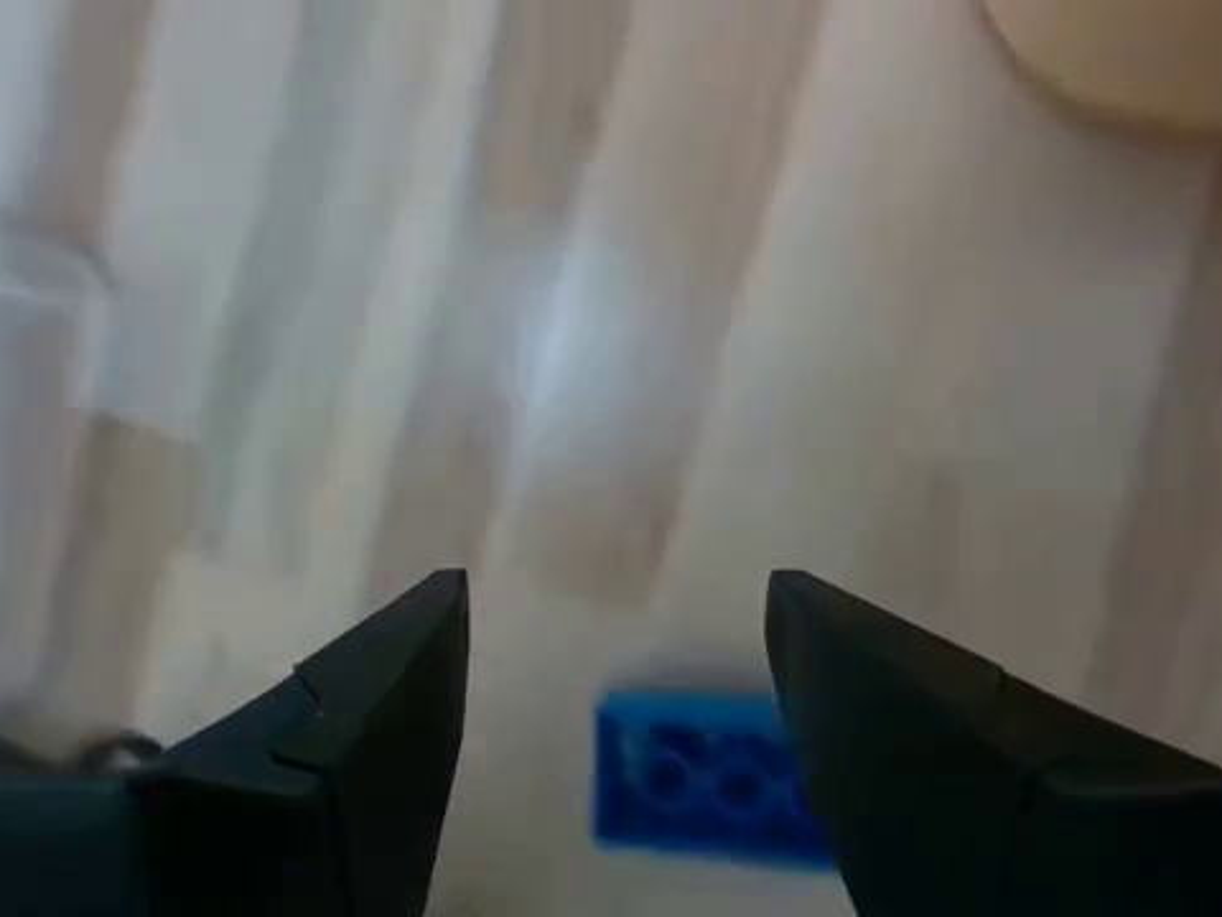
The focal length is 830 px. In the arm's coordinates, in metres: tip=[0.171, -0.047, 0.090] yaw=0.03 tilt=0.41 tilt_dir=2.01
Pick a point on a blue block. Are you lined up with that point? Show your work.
Blue block: pixel (706, 780)
Going straight down, the gripper lands at: (642, 556)
Gap right in the picture ≈ 0.014 m
Gap up in the picture ≈ -0.050 m
Picture right, in the arm's axes = (cos(yaw), sin(yaw)) = (cos(0.03), sin(0.03)) = (1.000, 0.030)
Picture up, in the arm's axes = (-sin(yaw), cos(yaw)) = (-0.030, 1.000)
Move = gap right × picture right + gap up × picture up = 0.014 × (1.000, 0.030) + (-0.050) × (-0.030, 1.000) = (0.015, -0.050) m
New position = tip + move = (0.171, -0.047) + (0.015, -0.050) = (0.186, -0.097) m
Distance to move = √(0.015² + (-0.050)²) = 0.052 m
Lined up (within 0.02 m)? 0.052 ≥ 0.02, so no
